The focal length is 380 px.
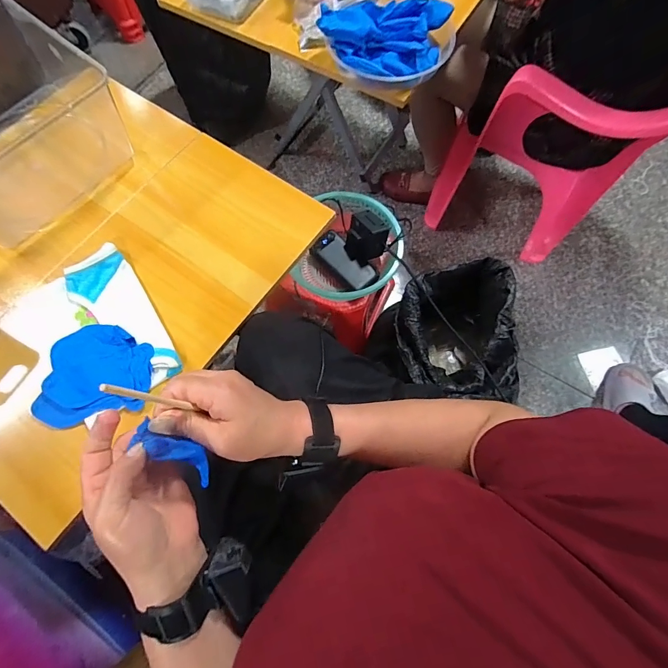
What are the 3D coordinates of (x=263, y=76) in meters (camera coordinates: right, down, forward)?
(-0.220, -0.785, 1.146)

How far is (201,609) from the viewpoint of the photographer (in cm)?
30.2

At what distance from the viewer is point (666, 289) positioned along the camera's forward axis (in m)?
1.063

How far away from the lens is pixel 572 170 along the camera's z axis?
0.857m

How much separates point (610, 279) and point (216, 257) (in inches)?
42.14

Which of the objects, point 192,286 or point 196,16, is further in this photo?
point 196,16

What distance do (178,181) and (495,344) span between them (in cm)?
65.1

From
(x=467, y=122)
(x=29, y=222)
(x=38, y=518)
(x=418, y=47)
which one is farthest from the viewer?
(x=467, y=122)

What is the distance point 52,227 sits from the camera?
57.9 cm

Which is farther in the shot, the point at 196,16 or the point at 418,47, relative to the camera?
the point at 196,16

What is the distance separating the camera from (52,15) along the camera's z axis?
1124mm

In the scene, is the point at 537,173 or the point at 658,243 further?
the point at 658,243

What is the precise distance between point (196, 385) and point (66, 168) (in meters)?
0.564

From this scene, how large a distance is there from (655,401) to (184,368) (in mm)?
1079

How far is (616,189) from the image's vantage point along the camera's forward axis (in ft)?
3.856

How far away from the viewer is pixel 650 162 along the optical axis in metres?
1.201

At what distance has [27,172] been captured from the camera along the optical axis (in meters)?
0.606

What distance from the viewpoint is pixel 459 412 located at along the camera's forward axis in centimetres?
38.2

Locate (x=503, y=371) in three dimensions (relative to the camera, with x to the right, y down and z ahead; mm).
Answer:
(331, 74, 754)

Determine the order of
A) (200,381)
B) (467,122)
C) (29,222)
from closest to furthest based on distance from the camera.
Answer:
(200,381) → (29,222) → (467,122)

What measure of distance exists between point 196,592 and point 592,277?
1193 millimetres

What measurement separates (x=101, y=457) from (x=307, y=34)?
78.8cm

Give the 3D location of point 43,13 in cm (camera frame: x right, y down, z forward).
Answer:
(-87.3, -95.8, 110.0)
